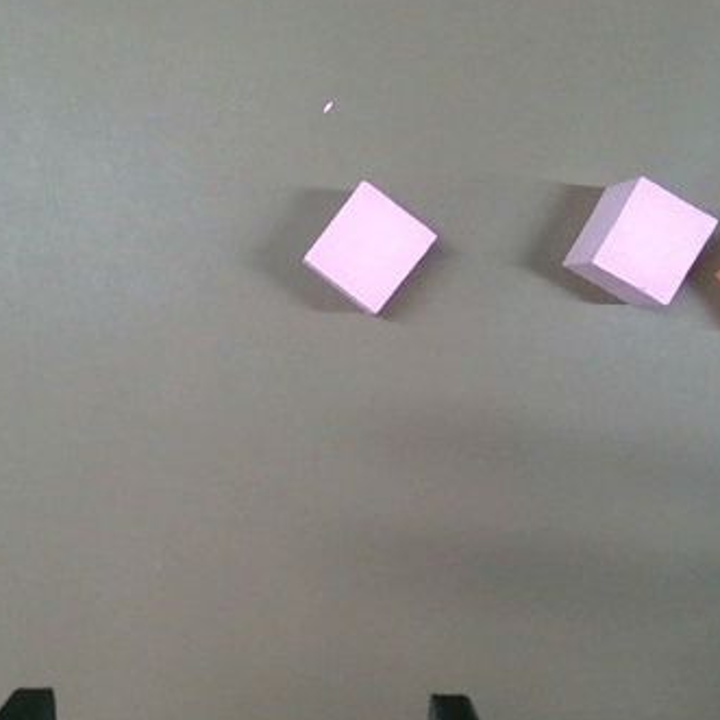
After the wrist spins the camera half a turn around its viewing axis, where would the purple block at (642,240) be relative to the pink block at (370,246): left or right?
left
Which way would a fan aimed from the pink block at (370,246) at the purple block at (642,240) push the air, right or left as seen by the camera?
right
